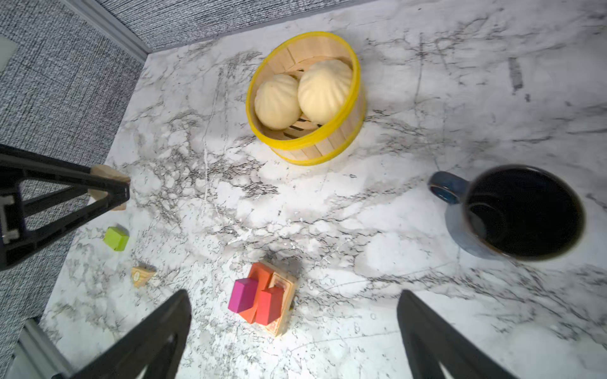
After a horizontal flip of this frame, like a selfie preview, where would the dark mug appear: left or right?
Left.

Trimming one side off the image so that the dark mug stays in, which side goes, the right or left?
Left.

